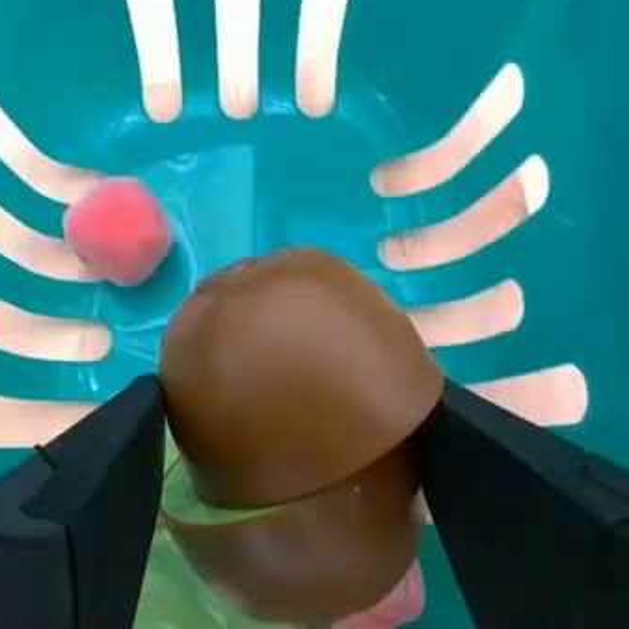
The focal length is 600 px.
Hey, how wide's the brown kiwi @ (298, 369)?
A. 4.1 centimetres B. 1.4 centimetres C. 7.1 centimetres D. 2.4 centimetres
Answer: A
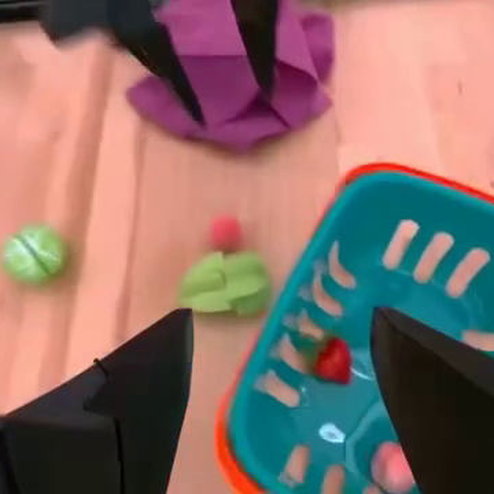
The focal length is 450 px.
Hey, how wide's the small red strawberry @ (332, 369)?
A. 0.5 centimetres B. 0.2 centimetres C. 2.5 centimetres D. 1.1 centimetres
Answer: C
